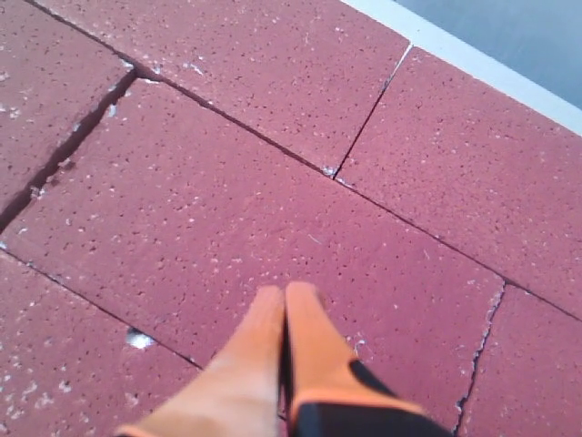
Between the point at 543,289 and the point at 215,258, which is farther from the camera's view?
the point at 543,289

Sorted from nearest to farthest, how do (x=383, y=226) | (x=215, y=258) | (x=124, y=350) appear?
(x=124, y=350) → (x=215, y=258) → (x=383, y=226)

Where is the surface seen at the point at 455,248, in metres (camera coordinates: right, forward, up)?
(0.092, 0.250, -0.027)

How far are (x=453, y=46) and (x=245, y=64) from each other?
19.2cm

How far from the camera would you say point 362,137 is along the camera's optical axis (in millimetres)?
265

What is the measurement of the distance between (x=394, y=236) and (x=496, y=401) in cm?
9.4

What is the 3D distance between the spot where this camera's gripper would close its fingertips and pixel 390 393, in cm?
5.2

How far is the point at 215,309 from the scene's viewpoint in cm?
21.7

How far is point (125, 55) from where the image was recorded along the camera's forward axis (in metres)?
0.259

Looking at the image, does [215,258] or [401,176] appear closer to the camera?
[215,258]

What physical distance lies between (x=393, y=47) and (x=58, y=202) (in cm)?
21.8

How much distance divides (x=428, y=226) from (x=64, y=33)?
23.4 cm

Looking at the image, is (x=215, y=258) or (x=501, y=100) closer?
(x=215, y=258)

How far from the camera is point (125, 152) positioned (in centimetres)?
23.8

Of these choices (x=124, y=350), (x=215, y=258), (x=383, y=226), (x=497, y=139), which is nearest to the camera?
(x=124, y=350)

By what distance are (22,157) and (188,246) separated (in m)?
0.095

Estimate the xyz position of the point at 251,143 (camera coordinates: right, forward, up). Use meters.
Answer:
(-0.022, 0.252, 0.032)

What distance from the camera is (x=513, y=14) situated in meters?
0.371

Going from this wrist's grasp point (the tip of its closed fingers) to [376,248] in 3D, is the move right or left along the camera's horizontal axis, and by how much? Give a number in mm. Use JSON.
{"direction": "right", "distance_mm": 47}

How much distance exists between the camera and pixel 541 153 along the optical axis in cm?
28.2

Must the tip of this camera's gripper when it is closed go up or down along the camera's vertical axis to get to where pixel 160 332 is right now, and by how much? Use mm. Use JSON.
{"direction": "down", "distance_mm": 30}

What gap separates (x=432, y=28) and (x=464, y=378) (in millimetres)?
274

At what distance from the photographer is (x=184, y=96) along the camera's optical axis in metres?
0.255

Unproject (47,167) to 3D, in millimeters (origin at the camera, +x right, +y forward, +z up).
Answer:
(-123, 229, 16)

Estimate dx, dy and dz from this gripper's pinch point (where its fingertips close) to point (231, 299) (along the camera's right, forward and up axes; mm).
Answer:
(-28, 100, -17)

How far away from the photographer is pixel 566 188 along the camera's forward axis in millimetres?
276

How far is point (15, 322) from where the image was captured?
20.3 centimetres
